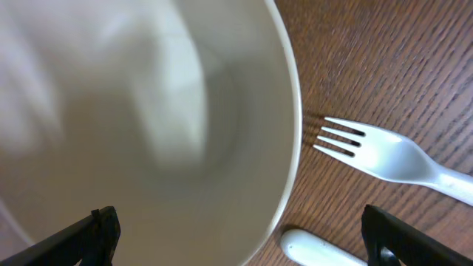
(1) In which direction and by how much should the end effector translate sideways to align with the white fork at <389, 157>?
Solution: Estimate: 0.080 m to the right.
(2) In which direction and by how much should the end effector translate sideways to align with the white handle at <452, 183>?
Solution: Estimate: 0.105 m to the right.
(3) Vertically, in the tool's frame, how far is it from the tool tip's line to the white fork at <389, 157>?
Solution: It's 0.008 m up.
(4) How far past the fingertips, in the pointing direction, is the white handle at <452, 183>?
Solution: Roughly 0.023 m ahead of the tips.
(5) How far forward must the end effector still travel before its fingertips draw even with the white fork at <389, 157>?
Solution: 0.035 m along the approach axis.
